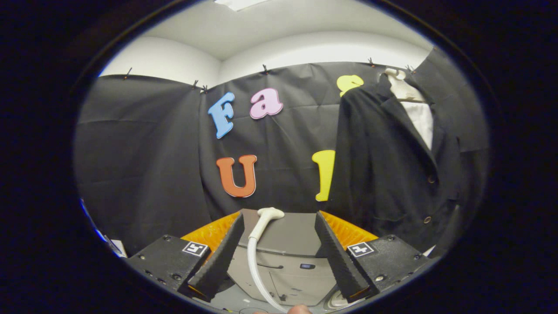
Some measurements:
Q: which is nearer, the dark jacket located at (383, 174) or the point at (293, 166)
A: The dark jacket located at (383, 174)
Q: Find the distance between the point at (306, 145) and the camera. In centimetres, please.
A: About 75.1 cm
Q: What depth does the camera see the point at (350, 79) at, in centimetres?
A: About 66.3 cm
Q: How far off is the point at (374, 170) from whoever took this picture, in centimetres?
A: About 26.0 cm
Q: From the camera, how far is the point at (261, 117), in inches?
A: About 31.9 in
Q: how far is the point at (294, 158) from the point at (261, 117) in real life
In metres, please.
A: About 0.347 m
